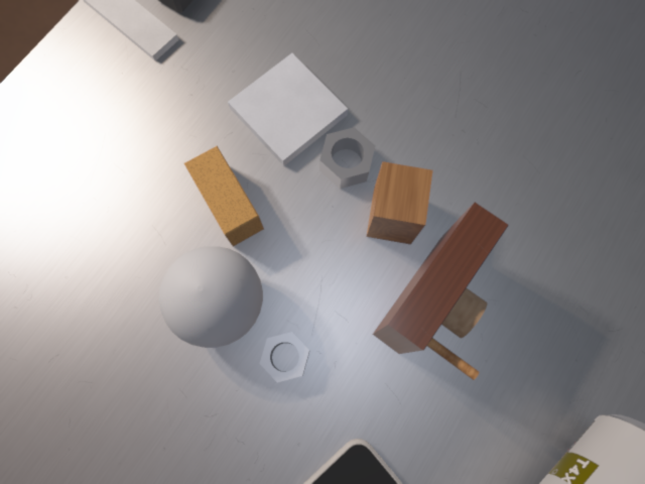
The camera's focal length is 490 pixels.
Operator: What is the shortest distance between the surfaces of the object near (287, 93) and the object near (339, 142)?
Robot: 0.8 cm.
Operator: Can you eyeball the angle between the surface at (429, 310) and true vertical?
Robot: 90°.
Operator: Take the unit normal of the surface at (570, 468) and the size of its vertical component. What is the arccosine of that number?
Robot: 83°.
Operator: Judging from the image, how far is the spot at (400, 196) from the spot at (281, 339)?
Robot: 10.7 cm.
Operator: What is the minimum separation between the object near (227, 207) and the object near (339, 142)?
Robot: 5.1 cm.
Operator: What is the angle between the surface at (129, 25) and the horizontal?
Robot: 0°.
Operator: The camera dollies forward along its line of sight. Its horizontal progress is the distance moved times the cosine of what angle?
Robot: 76°.
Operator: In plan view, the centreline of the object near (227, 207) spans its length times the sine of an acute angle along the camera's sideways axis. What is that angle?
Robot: 32°.
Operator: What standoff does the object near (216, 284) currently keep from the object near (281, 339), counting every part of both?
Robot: 1.2 cm.
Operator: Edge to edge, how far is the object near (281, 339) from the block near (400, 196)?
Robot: 7.6 cm.
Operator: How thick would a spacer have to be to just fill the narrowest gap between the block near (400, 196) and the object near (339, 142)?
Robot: 0.7 cm.
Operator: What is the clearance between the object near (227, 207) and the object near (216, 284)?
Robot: 0.8 cm.
